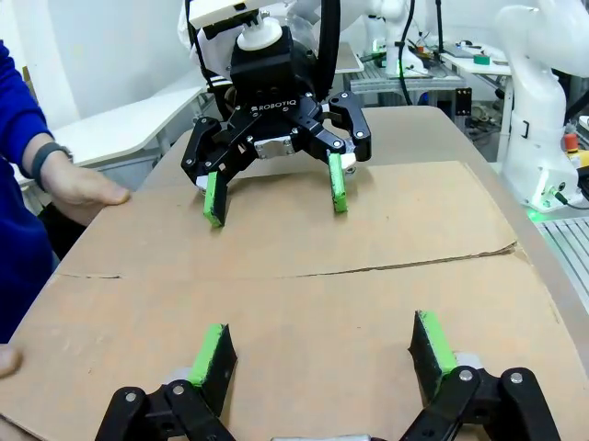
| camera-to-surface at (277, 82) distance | 0.240 metres. |
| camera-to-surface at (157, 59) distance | 2.118 metres. |
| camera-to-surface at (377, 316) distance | 0.172 metres. |
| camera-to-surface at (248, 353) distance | 0.162 metres. |
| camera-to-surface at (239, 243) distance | 0.231 metres. |
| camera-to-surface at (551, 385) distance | 0.115 metres. |
